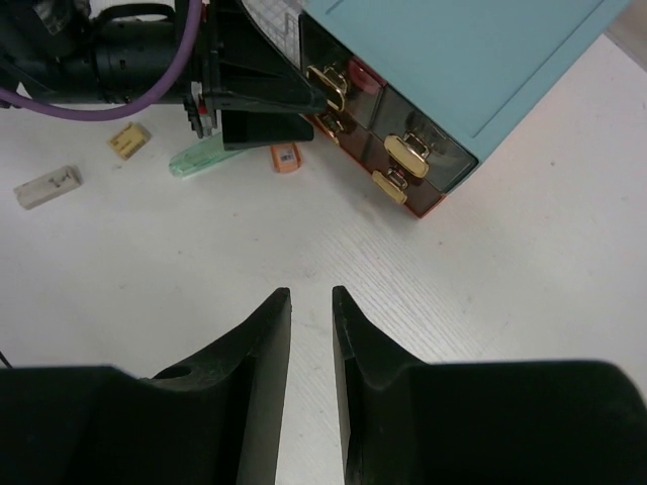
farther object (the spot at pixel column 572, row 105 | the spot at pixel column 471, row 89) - The spot at pixel column 572, row 105
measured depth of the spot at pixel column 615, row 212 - 413 mm
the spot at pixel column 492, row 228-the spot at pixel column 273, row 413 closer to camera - The spot at pixel column 273, row 413
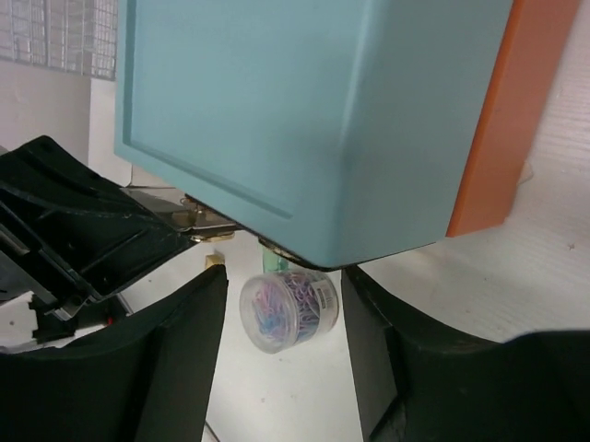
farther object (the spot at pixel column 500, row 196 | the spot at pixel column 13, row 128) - The spot at pixel column 13, row 128
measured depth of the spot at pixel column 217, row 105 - 131 mm
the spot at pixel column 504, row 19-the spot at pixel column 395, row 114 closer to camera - The spot at pixel column 395, row 114
